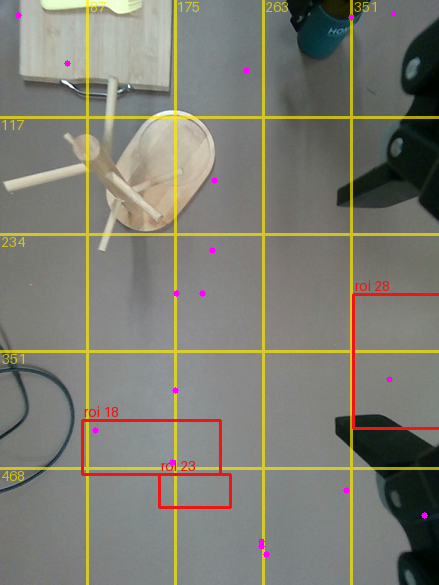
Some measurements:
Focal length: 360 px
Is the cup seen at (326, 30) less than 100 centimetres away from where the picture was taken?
yes
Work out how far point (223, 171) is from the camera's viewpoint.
61.8 centimetres
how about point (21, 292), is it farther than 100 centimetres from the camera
no
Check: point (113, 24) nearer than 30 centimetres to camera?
no
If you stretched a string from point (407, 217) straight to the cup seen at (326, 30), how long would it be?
34.1 centimetres
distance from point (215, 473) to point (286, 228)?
45.9 centimetres
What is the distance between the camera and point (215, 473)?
63.5 centimetres
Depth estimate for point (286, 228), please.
63.0 centimetres
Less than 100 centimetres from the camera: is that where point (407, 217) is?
yes
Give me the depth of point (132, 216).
59.7 centimetres
